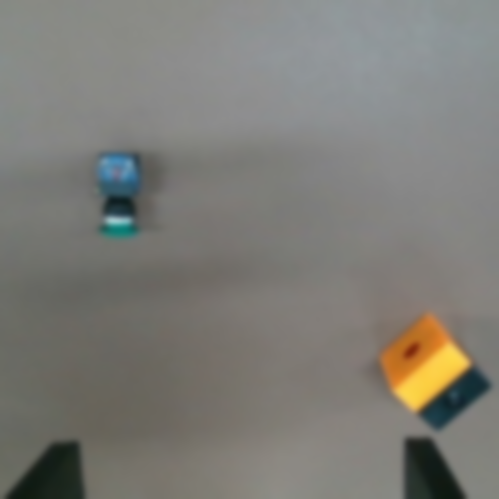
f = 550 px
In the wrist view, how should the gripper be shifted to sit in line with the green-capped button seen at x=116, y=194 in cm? Roughly 13.8cm to the left and 6.9cm up.
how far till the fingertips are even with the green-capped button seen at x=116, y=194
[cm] Approximately 36.1cm.
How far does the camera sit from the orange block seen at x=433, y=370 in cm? Around 50.7cm.
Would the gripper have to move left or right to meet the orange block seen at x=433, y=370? Going by the photo, right.
